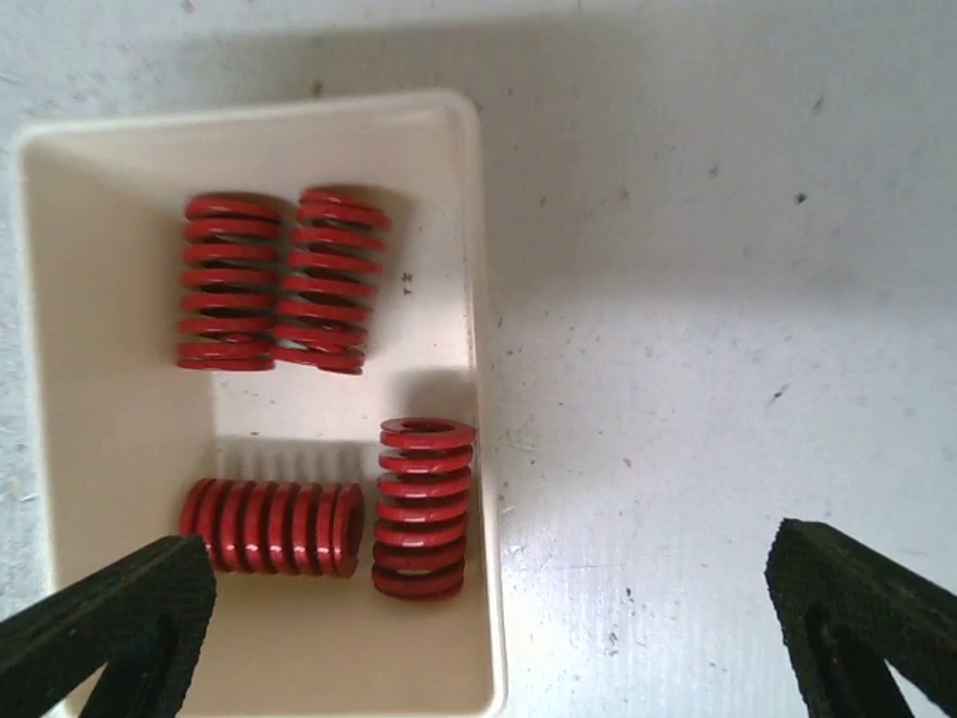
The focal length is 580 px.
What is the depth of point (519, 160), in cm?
19.6
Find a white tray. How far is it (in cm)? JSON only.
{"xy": [130, 427], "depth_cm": 16.5}
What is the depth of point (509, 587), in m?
0.203
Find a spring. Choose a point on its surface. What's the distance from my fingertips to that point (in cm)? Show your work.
Where the fingertips would meet: pixel (479, 557), depth ≈ 9.6 cm
Spring: pixel (231, 232), depth ≈ 17.3 cm
Ahead = object depth − fingertip depth = 17.3 − 9.6 = 7.7 cm
Right of the fingertips ≈ -7.4 cm
Down from the fingertips ≈ -7.0 cm
Straight-line distance = √(ahead² + right² + down²) = √(7.7² + (-7.4)² + (-7.0)²) = 12.8 cm
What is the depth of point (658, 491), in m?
0.199
